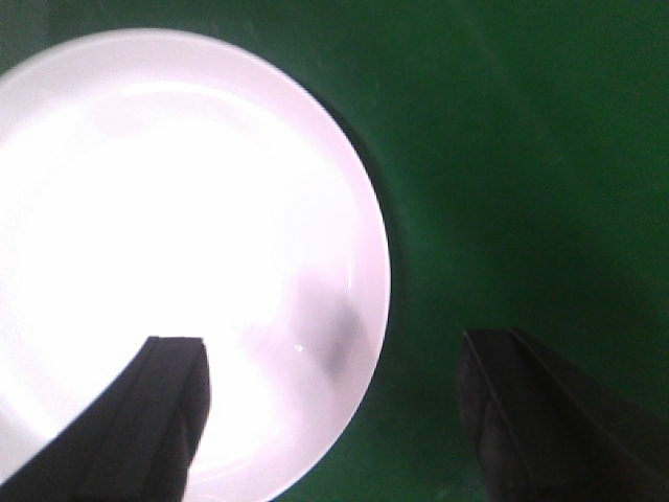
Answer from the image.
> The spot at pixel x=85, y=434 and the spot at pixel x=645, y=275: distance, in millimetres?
Best guess: 191 millimetres.
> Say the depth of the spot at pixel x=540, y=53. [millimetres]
Estimated at 198 millimetres.
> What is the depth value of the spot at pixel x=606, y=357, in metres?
It's 0.194 metres away.
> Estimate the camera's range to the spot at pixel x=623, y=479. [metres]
It's about 0.065 metres away.
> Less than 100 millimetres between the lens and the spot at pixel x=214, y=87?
No
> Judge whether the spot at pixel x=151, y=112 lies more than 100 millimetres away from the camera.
Yes
